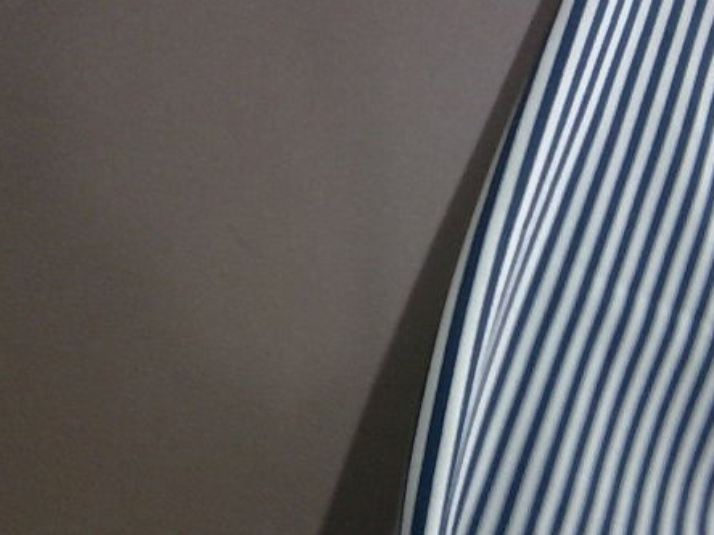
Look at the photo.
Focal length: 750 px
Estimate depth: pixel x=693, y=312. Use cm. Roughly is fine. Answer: 20 cm
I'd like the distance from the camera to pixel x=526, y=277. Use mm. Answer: 186 mm
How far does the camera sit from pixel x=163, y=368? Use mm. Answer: 163 mm
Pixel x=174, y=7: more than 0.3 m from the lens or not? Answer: no
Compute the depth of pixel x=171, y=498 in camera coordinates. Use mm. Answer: 160 mm
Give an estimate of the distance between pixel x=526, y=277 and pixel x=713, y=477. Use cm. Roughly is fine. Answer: 7 cm
